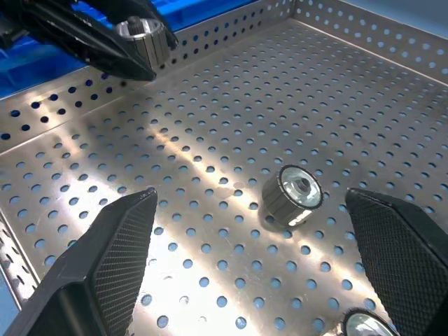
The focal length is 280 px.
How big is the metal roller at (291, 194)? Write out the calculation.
Physical size ≈ 4.3 cm
Edges: (271, 214), (312, 175)
Size in pixels = √((312 - 271)² + (214 - 175)²) = 57 px
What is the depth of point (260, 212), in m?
0.216
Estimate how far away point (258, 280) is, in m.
0.184
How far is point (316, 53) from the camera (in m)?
0.378
